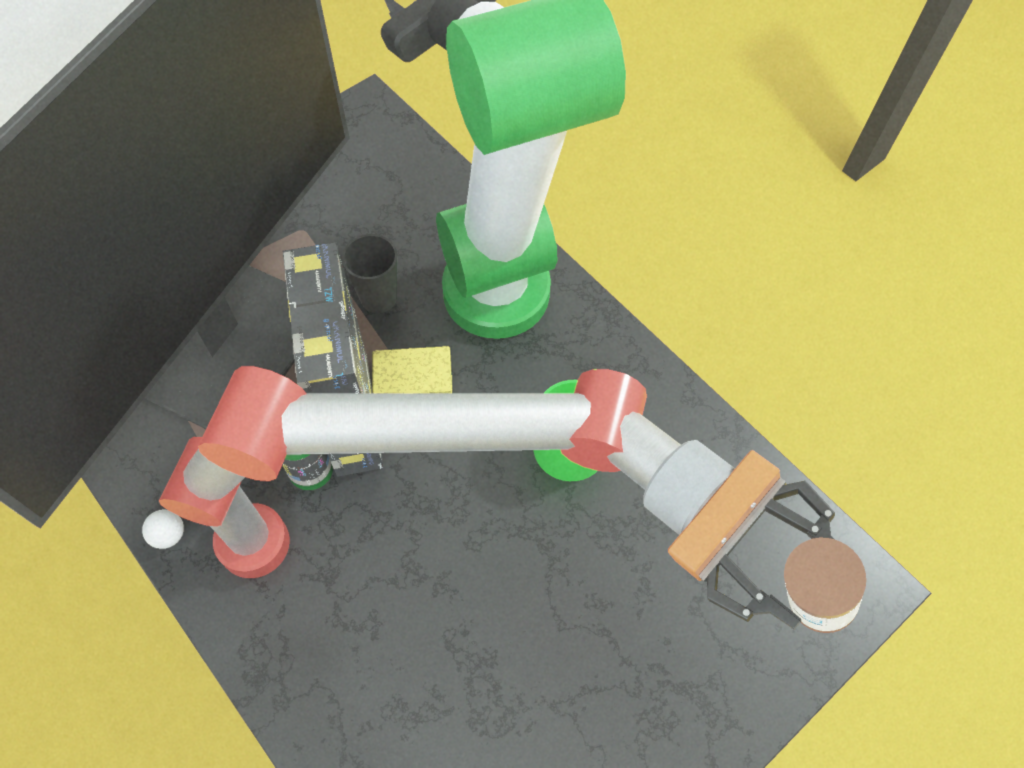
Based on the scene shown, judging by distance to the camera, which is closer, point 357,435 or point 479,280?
point 357,435

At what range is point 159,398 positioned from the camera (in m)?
1.076

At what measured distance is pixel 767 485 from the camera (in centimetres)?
65.4

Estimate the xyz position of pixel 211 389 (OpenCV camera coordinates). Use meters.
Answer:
(-0.367, 0.007, 1.083)

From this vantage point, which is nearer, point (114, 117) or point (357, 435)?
point (357, 435)

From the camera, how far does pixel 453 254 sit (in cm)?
103.6

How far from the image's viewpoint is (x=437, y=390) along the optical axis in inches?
42.12

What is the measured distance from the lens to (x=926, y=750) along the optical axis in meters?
1.762

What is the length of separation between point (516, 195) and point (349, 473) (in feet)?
1.288

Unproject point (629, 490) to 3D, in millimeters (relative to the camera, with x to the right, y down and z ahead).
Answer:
(138, 125, 1039)

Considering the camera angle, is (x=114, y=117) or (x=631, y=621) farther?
(x=631, y=621)

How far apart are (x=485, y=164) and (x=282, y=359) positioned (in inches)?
16.45

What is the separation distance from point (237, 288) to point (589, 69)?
63.5 cm

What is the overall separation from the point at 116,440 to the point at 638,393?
670 mm

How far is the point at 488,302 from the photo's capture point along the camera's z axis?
3.648 ft

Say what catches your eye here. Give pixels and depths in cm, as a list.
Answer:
- box [327,336]: 85.8 cm
- sponge [412,370]: 108.1 cm

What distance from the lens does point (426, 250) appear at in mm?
1197

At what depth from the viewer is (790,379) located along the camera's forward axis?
215.1cm
